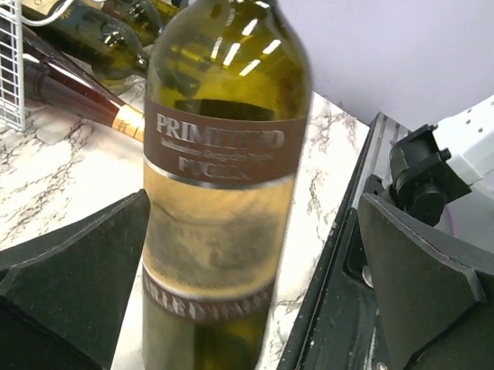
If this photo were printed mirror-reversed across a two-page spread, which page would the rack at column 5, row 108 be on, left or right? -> Right
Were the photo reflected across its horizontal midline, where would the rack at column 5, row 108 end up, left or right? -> Left
